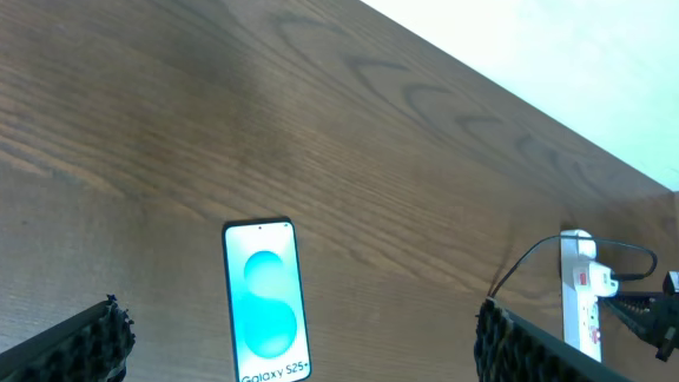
(1) Report the distance the phone at pixel (263, 278) lies ahead of the fingertips along the gripper's heading. I need it in m. Leave out the unit.
Solution: 0.228
(2) does the gripper need to shift left to line up with the phone at pixel (263, 278)
(yes/no)
Solution: Yes
